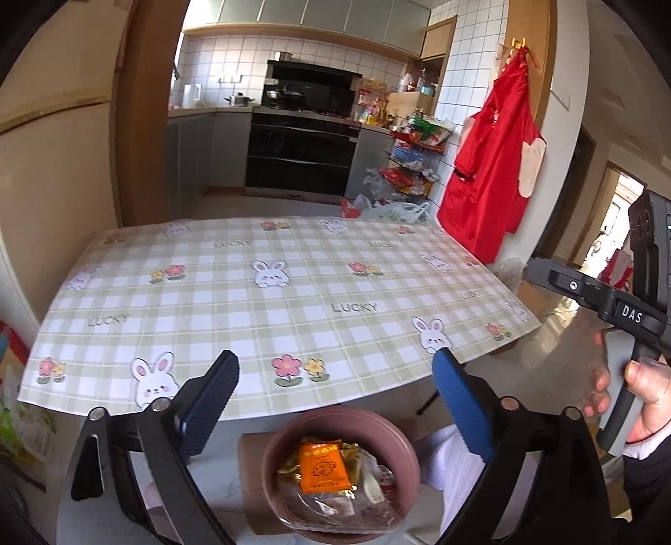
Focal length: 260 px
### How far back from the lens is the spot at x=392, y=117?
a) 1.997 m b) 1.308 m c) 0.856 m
a)

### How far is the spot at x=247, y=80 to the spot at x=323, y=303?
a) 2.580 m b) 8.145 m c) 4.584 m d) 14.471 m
a)

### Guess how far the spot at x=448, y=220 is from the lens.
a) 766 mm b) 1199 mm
b)

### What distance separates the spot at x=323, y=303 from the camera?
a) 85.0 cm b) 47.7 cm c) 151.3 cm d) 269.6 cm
b)

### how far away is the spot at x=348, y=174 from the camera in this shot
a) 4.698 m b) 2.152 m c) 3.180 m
b)

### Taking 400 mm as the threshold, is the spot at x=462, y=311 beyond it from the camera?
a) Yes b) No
a)

